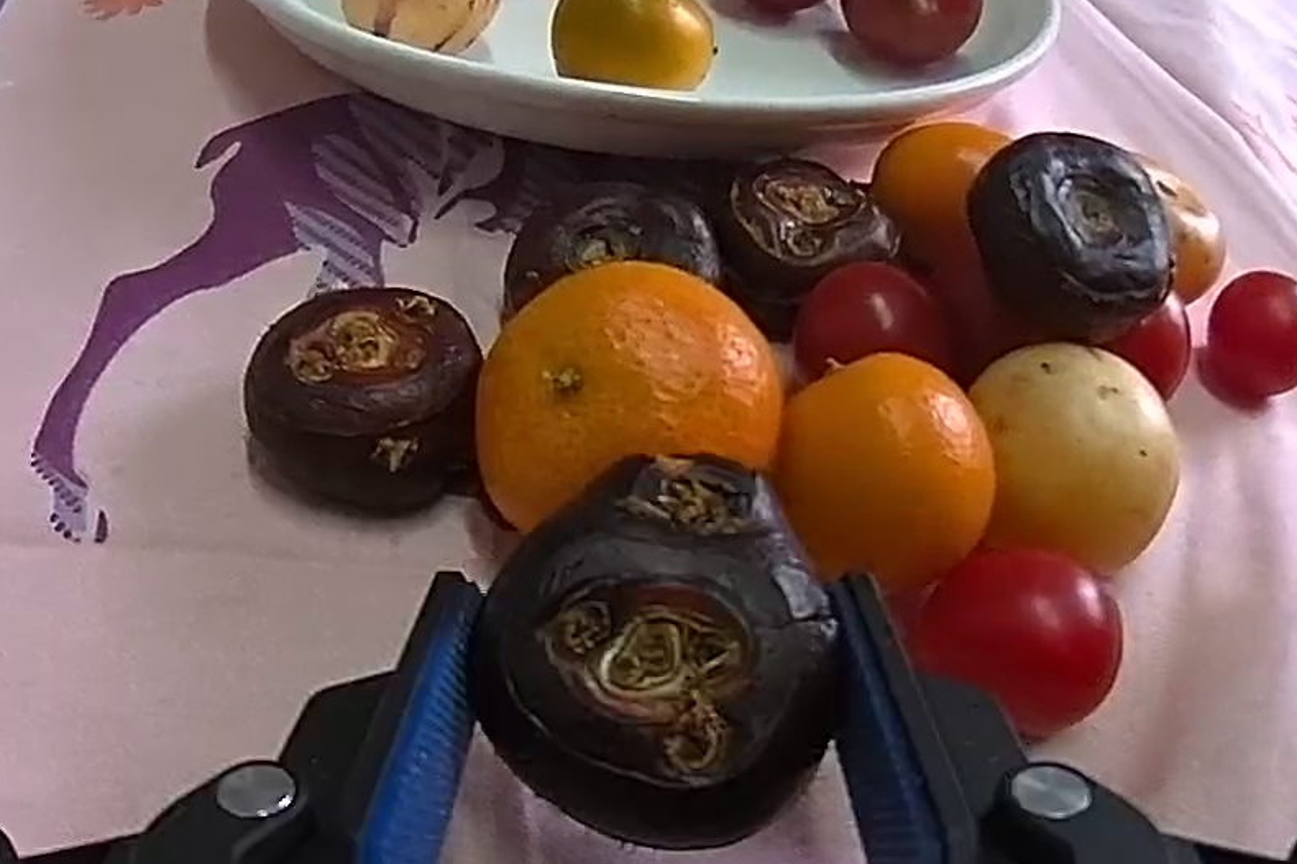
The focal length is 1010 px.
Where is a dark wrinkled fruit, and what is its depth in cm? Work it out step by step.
Pixel: (659, 631)
Opposite edges: (551, 518), (783, 804)
Apparent size = √((783 − 551)² + (804 − 518)²) = 368 px
Real size ≈ 4.2 cm
Distance = focal length × real size / apparent size = 1010 × 4.2 / 368 = 11.5 cm
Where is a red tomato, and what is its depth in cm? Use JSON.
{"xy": [1023, 623], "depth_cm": 13.4}
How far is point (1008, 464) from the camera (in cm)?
15.6
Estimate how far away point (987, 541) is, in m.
0.157
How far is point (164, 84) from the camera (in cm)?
24.7
